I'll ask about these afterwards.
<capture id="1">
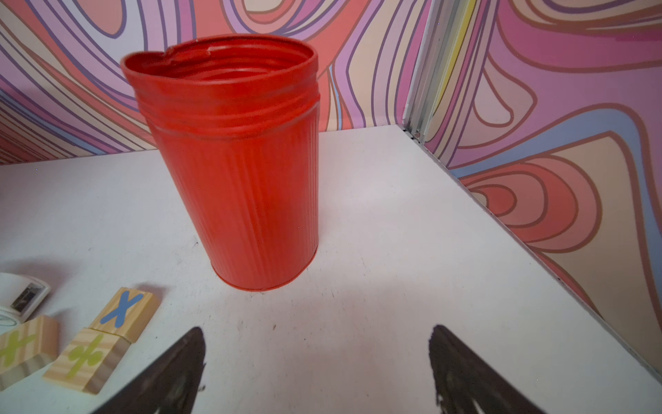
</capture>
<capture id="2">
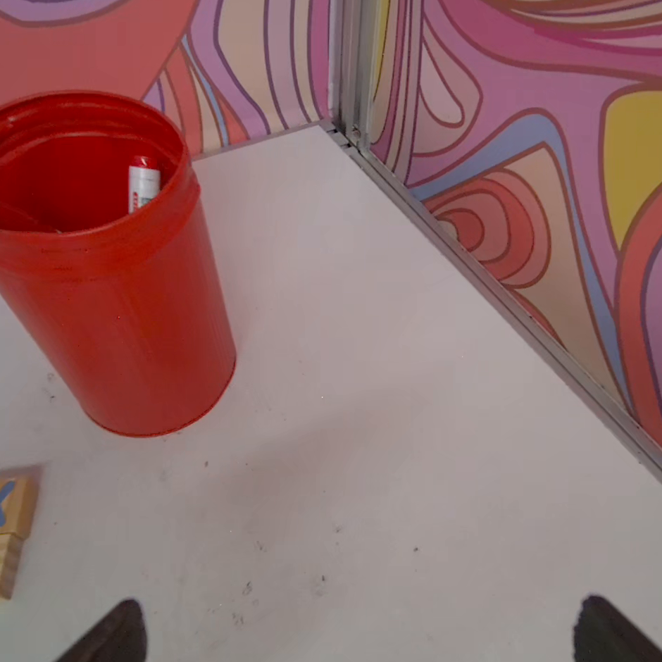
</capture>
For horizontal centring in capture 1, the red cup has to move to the right.
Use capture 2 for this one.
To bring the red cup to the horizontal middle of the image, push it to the right.
